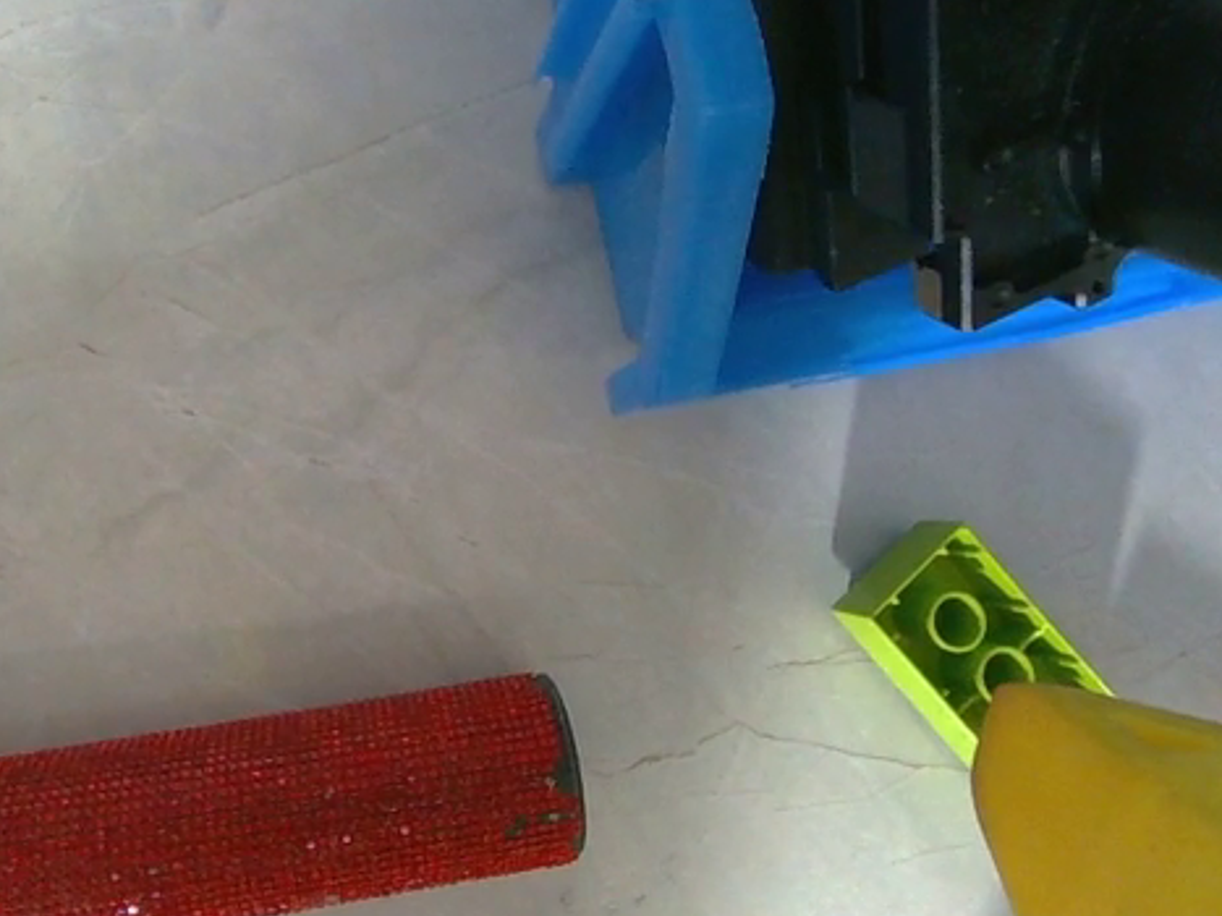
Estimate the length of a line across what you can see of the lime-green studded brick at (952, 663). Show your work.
Real size: about 3.6 cm
Edges: (908, 702), (1028, 597)
Apparent size = sqrt((1028 - 908)^2 + (702 - 597)^2) = 159 px
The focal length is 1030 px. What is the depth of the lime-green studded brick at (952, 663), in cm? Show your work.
Depth = focal length * real size / apparent size = 1030 * 3.6 / 159 = 23.3 cm
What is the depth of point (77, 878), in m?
0.191
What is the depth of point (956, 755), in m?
0.242
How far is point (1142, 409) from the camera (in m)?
0.258
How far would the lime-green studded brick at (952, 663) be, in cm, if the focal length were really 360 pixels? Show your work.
Depth = focal length * real size / apparent size = 360 * 3.6 / 159 = 8.2 cm
